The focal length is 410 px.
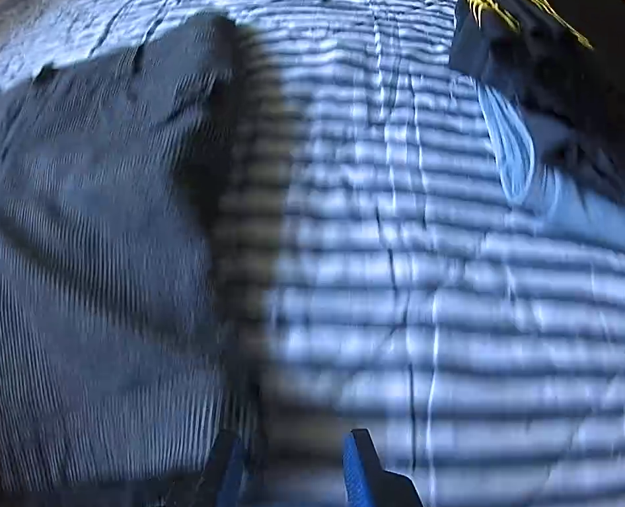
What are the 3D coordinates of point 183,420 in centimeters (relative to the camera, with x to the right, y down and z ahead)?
(-5.0, 6.3, 14.3)

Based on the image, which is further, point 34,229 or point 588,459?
point 34,229

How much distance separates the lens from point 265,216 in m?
0.214

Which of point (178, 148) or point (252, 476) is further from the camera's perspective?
point (178, 148)

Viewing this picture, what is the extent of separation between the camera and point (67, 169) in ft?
0.758

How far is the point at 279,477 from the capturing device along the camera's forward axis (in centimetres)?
14.5

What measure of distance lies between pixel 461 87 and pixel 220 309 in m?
0.238

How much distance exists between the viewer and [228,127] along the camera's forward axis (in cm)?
24.1

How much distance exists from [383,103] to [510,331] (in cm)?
16.9

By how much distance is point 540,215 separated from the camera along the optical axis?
211 mm

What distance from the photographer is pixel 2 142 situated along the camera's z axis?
0.860 feet

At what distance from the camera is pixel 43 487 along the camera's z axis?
0.442 feet

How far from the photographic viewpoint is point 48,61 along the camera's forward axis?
364 mm

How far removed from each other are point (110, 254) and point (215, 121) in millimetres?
101

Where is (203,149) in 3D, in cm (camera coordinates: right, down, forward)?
(-6.0, -6.1, 22.2)

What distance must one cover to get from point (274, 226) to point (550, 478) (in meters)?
0.181

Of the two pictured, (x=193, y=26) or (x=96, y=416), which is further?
(x=193, y=26)
